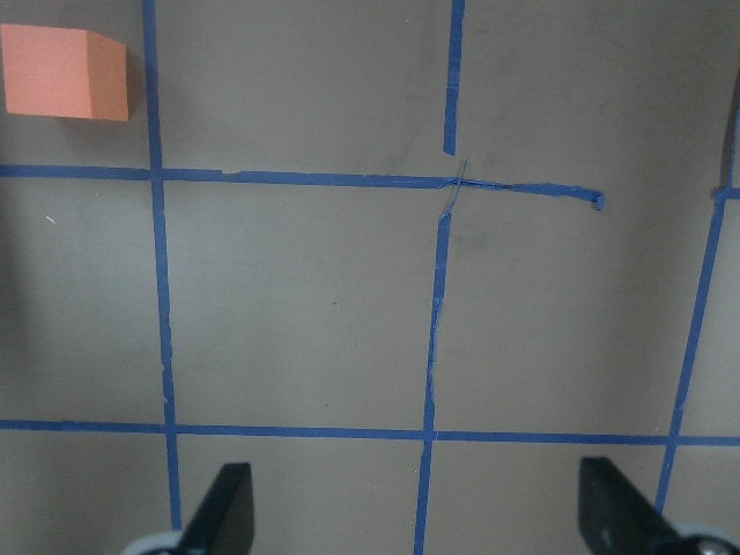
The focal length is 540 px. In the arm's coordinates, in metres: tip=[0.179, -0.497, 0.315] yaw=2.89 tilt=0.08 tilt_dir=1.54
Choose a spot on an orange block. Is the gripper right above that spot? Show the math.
Orange block: at (63, 72)
Going straight down, the gripper lands at: (382, 278)
Error right in the image ≈ -0.221 m
Error up in the image ≈ 0.165 m
Image right, in the arm's axes = (cos(yaw), sin(yaw)) = (cos(2.89), sin(2.89)) = (-0.969, 0.249)
Image up, in the arm's axes = (-sin(yaw), cos(yaw)) = (-0.249, -0.969)
Move = error right × image right + error up × image up = -0.221 × (-0.969, 0.249) + 0.165 × (-0.249, -0.969) = (0.173, -0.215) m
Goal = tip + move = (0.179, -0.497) + (0.173, -0.215) = (0.352, -0.712) m
Length of the move = √(0.173² + (-0.215)²) = 0.276 m
Lined up (within 0.02 m)? 0.276 ≥ 0.02, so no
